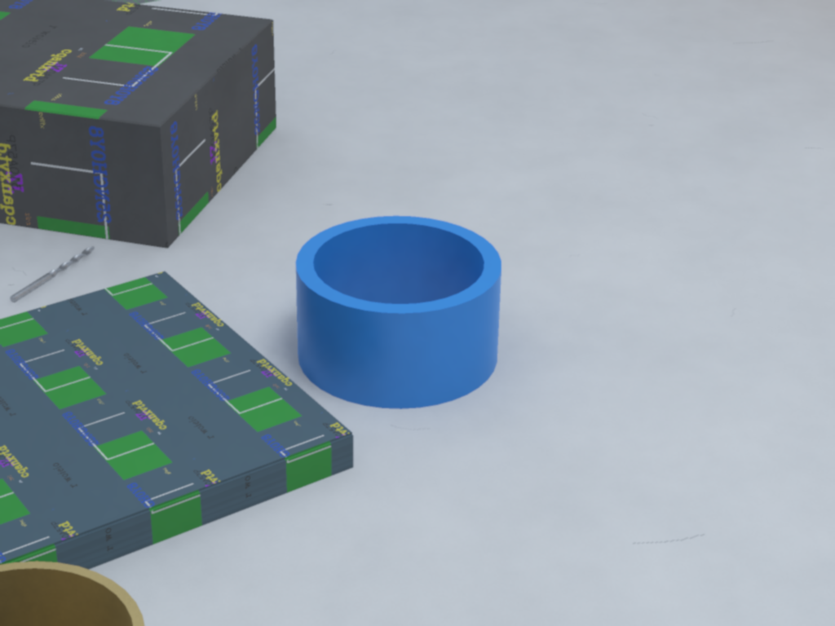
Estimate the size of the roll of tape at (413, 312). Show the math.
Real span ≈ 8.9 cm
Endpoints: (297, 312), (499, 312)
Span in pixels = 499 - 297 = 202 px
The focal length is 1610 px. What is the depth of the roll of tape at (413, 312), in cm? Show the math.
Depth = focal length · real span / span in pixels = 1610 · 8.9 / 202 = 70.9 cm
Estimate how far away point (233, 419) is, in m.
0.661
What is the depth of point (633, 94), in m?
1.016
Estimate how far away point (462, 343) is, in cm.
69.5
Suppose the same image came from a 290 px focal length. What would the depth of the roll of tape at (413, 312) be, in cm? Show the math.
Depth = focal length · real span / span in pixels = 290 · 8.9 / 202 = 12.8 cm
